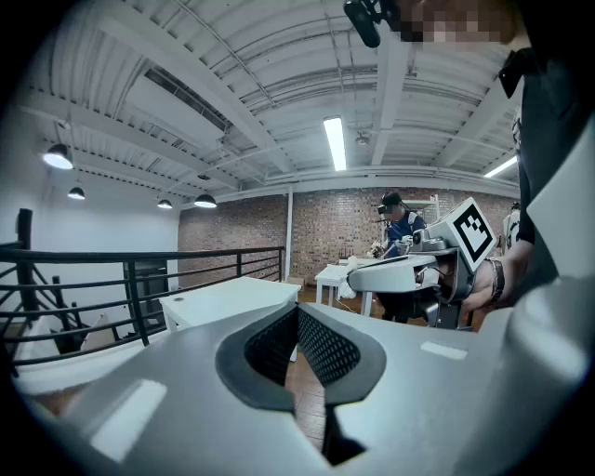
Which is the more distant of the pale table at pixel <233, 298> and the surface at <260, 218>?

The surface at <260, 218>.

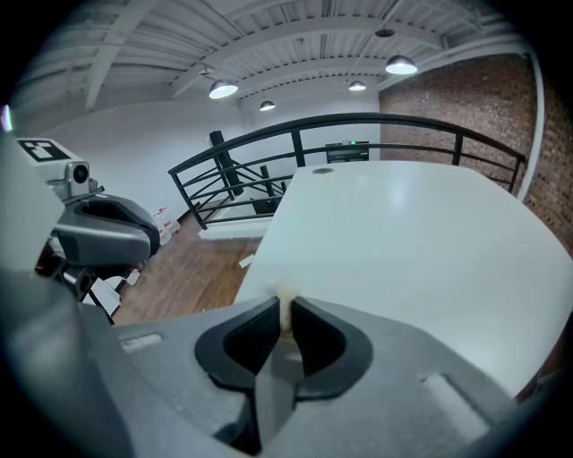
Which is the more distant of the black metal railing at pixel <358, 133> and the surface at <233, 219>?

The black metal railing at pixel <358, 133>.

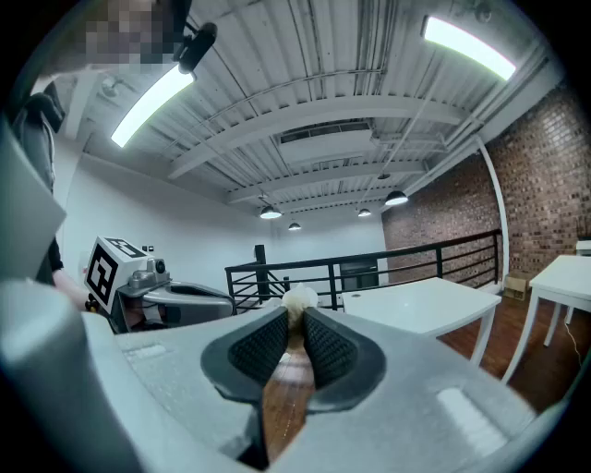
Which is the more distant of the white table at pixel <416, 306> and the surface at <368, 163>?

The surface at <368, 163>.

